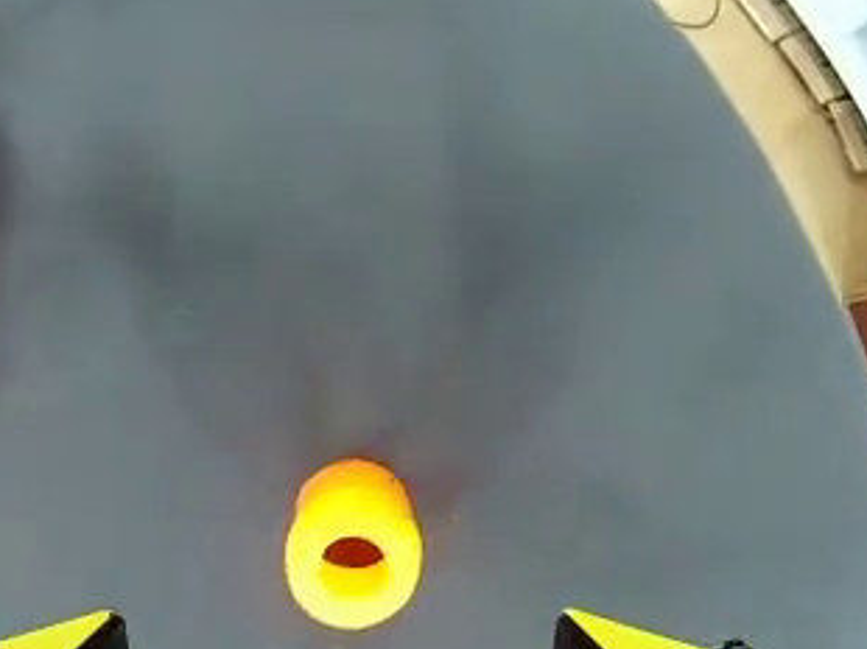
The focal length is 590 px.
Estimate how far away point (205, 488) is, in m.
0.17
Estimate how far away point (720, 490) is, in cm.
16.8
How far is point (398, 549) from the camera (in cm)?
11.8
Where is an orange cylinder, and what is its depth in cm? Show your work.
Position in the image: (353, 552)
Edge pixels: (286, 544), (420, 544)
Size in the image = 420 - 286 = 134 px
Physical size ≈ 2.8 cm
Depth = focal length × physical size / size in the image = 590 × 2.8 / 134 = 12.3 cm
